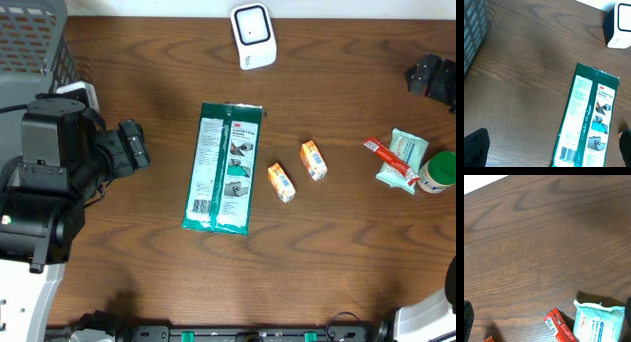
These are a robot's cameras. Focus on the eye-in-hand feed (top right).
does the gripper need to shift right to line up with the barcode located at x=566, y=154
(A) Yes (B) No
A

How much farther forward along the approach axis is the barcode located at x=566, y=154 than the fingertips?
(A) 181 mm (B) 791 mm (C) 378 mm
A

